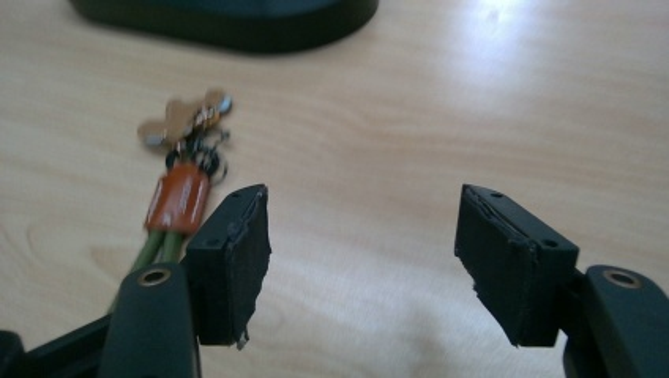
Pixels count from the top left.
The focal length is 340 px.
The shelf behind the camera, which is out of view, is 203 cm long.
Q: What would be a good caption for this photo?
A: An open black gripper hovers over a light wooden surface.
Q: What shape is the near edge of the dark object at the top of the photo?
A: It is curved, with rounded corners.
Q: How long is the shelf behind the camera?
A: 203 cm
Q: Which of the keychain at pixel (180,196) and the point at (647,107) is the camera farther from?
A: the point at (647,107)
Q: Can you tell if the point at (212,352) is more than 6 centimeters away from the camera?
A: yes
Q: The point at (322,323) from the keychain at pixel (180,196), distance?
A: 9.0 centimeters
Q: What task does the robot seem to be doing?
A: It may be getting ready to pick something up from the table, though its jaws are open and empty.
